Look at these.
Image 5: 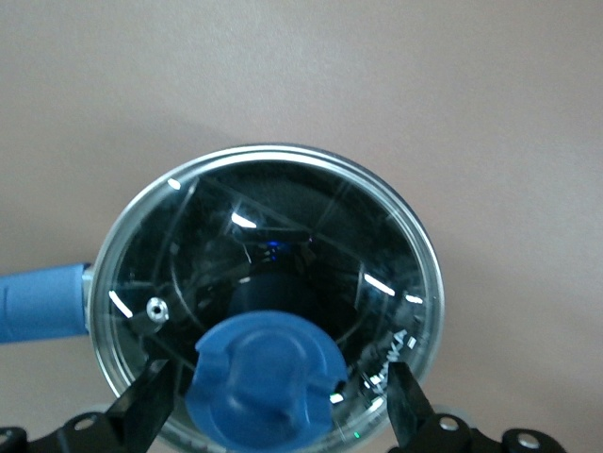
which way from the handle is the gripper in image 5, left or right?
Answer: right
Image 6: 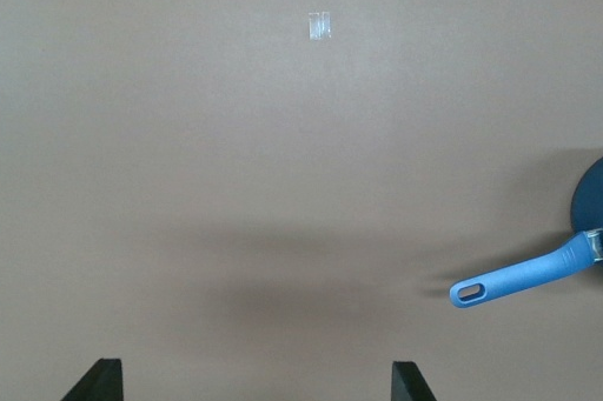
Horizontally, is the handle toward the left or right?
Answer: right
